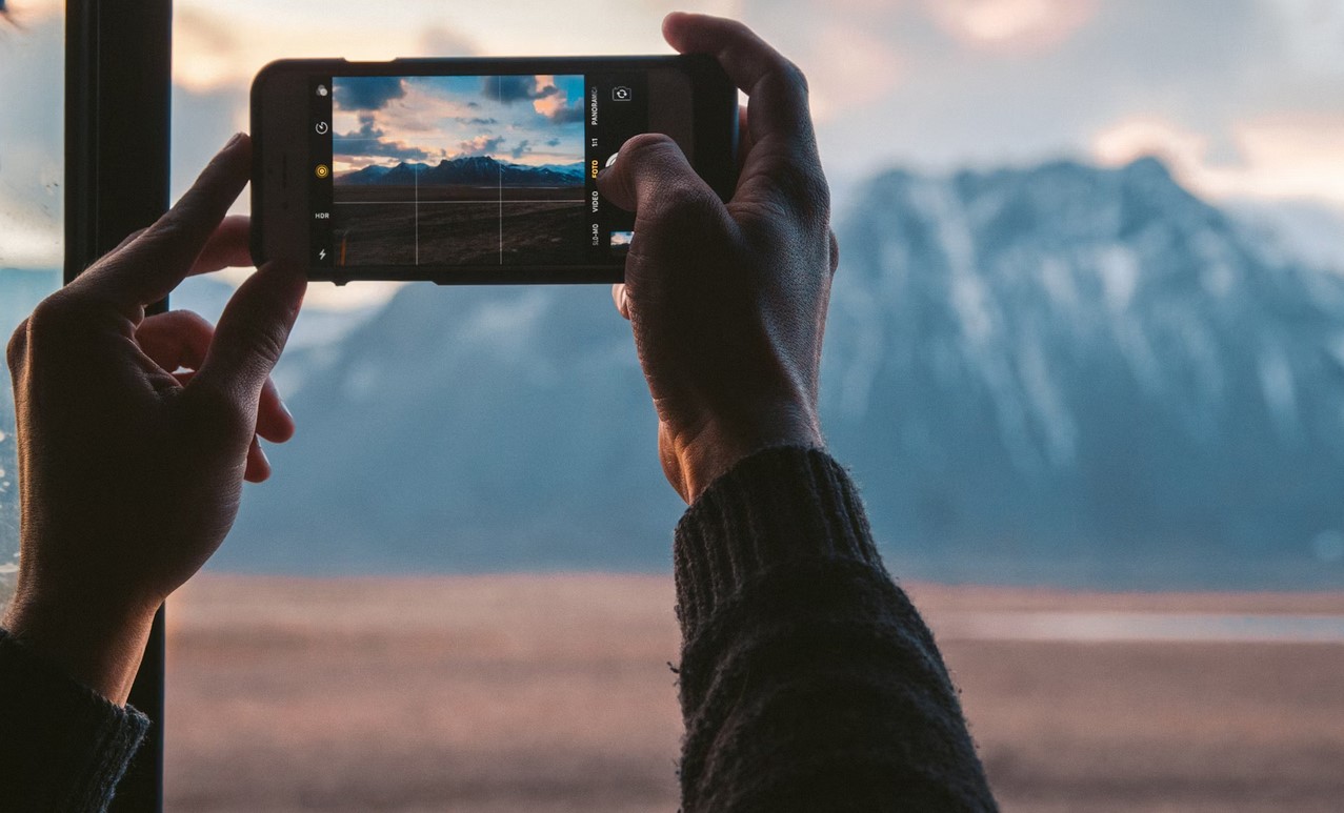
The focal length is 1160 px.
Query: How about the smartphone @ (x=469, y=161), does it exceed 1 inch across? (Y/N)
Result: Y
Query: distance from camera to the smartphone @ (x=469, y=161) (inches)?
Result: ~13.3 inches
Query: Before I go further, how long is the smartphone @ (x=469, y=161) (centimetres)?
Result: ~14.2 centimetres
